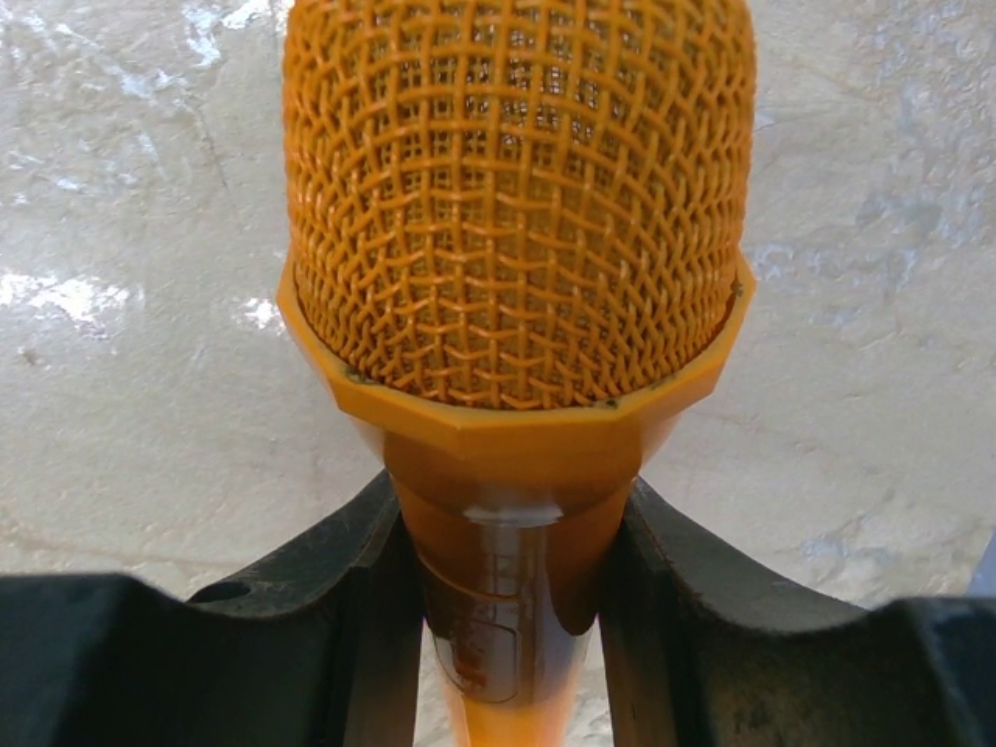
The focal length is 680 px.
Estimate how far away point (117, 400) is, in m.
0.17
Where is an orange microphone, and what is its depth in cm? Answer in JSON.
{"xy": [517, 280], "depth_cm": 6.0}
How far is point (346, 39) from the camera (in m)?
0.06
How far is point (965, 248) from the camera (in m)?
0.19
